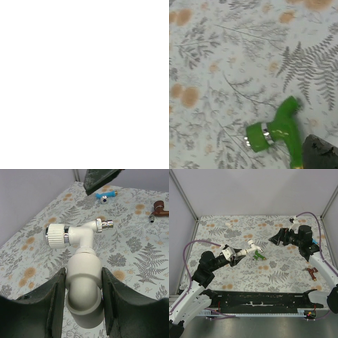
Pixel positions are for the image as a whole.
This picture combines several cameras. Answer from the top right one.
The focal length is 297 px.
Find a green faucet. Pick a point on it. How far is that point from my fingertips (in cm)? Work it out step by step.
Where the fingertips would meet: pixel (217, 142), depth ≈ 14.9 cm
Green faucet: pixel (278, 132), depth ≈ 37.9 cm
Forward = object depth − fingertip depth = 37.9 − 14.9 = 23.0 cm
Right of the fingertips ≈ 7.5 cm
Down from the fingertips ≈ 1.4 cm
Straight-line distance = √(forward² + right² + down²) = √(23.0² + 7.5² + 1.4²) = 24.2 cm
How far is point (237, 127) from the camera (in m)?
0.448
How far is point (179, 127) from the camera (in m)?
0.520
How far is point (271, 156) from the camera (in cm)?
40.2
